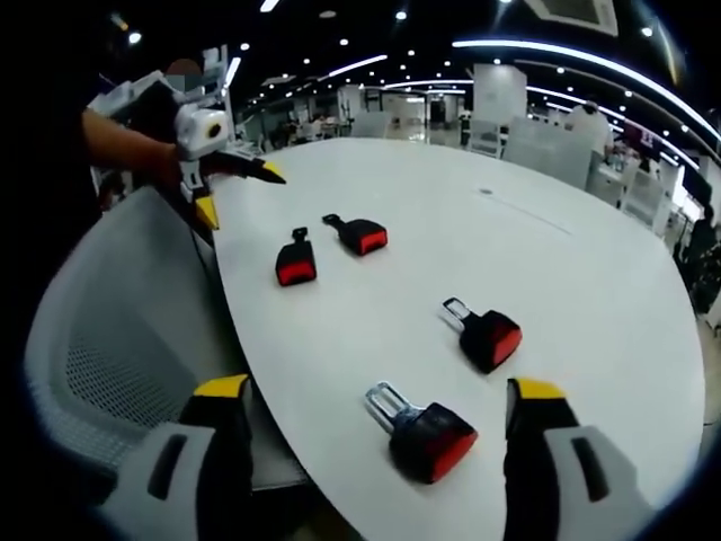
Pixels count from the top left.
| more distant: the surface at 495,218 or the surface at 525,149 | the surface at 525,149 |
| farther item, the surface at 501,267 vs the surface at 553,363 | the surface at 501,267 |
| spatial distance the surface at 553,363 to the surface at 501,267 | 6.2 inches |
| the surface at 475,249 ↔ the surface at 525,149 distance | 37.1 inches |
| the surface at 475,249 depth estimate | 13.1 inches |
